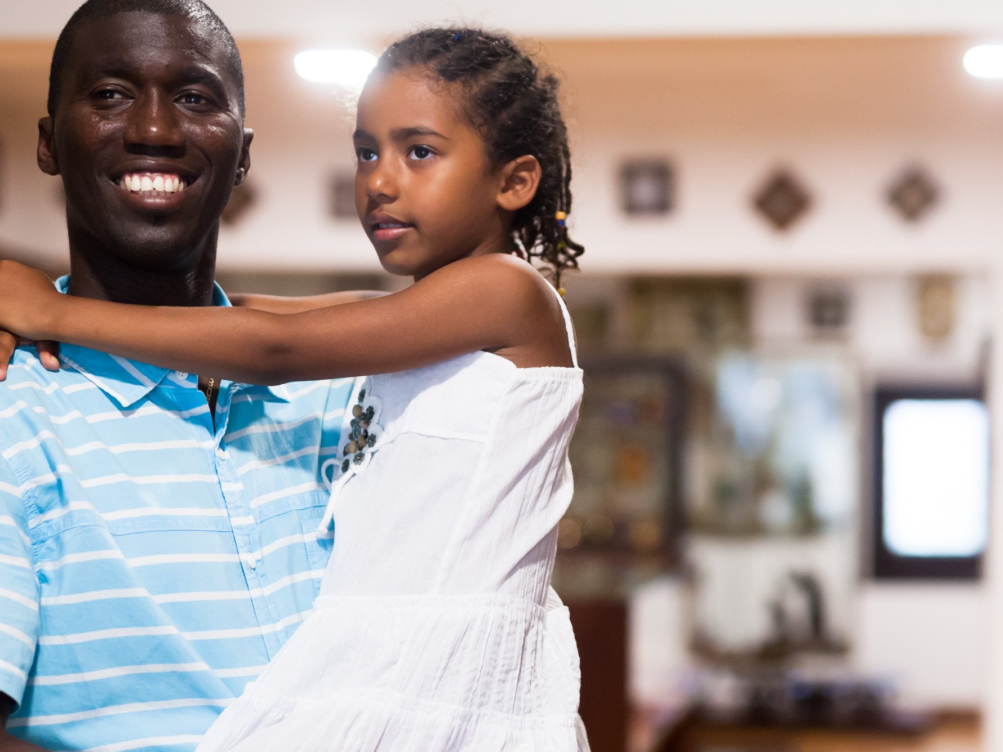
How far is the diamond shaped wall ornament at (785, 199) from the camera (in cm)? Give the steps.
Edge pixels: (761, 214), (798, 179)
Actual size ~ 20.1 cm
Size in the image = sqrt((798 - 761)**2 + (214 - 179)**2) = 51 px
Focal length ~ 1550 px
Depth = focal length * actual size / size in the image = 1550 * 20.1 / 51 = 610.9 cm
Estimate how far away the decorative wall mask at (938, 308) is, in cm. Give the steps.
Edge pixels: (937, 273), (937, 342)
Actual size ~ 35.7 cm
Size in the image = 342 - 273 = 69 px
Depth = focal length * actual size / size in the image = 1550 * 35.7 / 69 = 802.0 cm
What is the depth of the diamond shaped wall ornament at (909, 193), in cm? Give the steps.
Edge pixels: (894, 210), (932, 177)
Actual size ~ 20.0 cm
Size in the image = sqrt((932 - 894)**2 + (210 - 177)**2) = 50 px
Depth = focal length * actual size / size in the image = 1550 * 20.0 / 50 = 620.0 cm
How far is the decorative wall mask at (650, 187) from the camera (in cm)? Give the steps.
Edge pixels: (646, 159), (646, 215)
Actual size ~ 22.6 cm
Size in the image = 215 - 159 = 56 px
Depth = focal length * actual size / size in the image = 1550 * 22.6 / 56 = 625.5 cm
